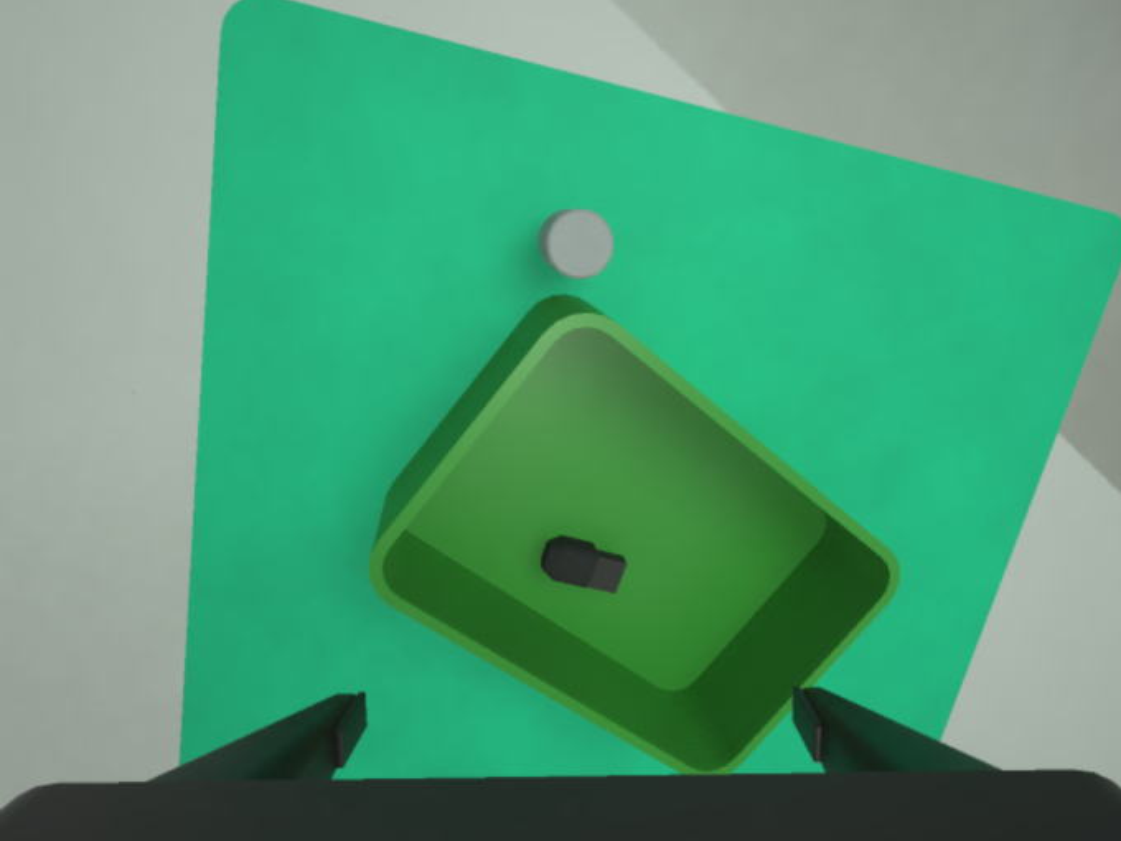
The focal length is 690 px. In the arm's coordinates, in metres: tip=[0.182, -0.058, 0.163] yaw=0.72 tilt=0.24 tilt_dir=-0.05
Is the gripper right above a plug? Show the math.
Plug: pixel (582, 564)
Where the gripper would land: (515, 436)
Error right in the image ≈ 0.027 m
Error up in the image ≈ -0.057 m
Image right, in the arm's axes = (cos(yaw), sin(yaw)) = (cos(0.72), sin(0.72)) = (0.752, 0.659)
Image up, in the arm's axes = (-sin(yaw), cos(yaw)) = (-0.659, 0.752)
Move = error right × image right + error up × image up = 0.027 × (0.752, 0.659) + (-0.057) × (-0.659, 0.752) = (0.058, -0.025) m
Goal = tip + move = (0.182, -0.058) + (0.058, -0.025) = (0.240, -0.083) m
Distance to move = √(0.058² + (-0.025)²) = 0.063 m
Lined up (within 0.02 m)? 0.063 ≥ 0.02, so no
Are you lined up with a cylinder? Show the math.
Cylinder: pixel (576, 243)
Where the gripper would land: (515, 436)
Error right in the image ≈ 0.024 m
Error up in the image ≈ 0.084 m
Image right, in the arm's axes = (cos(yaw), sin(yaw)) = (cos(0.72), sin(0.72)) = (0.752, 0.659)
Image up, in the arm's axes = (-sin(yaw), cos(yaw)) = (-0.659, 0.752)
Move = error right × image right + error up × image up = 0.024 × (0.752, 0.659) + 0.084 × (-0.659, 0.752) = (-0.037, 0.079) m
Goal = tip + move = (0.182, -0.058) + (-0.037, 0.079) = (0.145, 0.021) m
Distance to move = √((-0.037)² + 0.079²) = 0.087 m
Lined up (within 0.02 m)? 0.087 ≥ 0.02, so no
